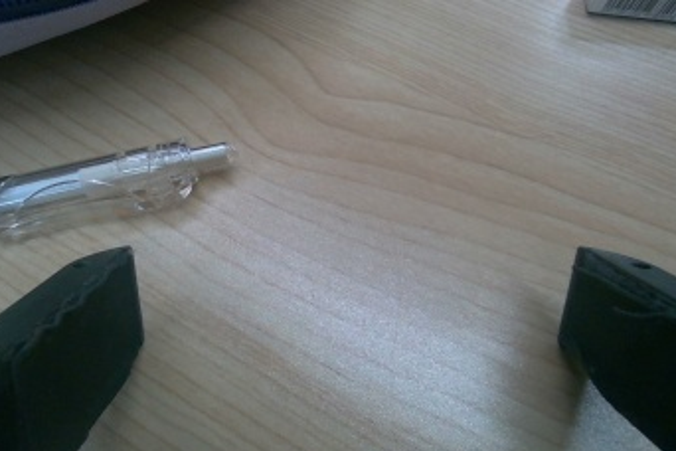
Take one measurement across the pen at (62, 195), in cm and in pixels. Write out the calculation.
Physical size ≈ 1.4 cm
Edge pixels: (57, 167), (68, 224)
Size in pixels = sqrt((68 - 57)^2 + (224 - 167)^2) = 58 px
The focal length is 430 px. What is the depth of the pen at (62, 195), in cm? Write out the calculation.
Distance = focal length * physical size / size in pixels = 430 * 1.4 / 58 = 10.4 cm
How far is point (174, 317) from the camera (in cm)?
9.8
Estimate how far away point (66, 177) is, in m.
0.10
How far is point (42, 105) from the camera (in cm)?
12.8
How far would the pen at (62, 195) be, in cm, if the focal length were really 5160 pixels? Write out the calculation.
Distance = focal length * physical size / size in pixels = 5160 * 1.4 / 58 = 124.6 cm
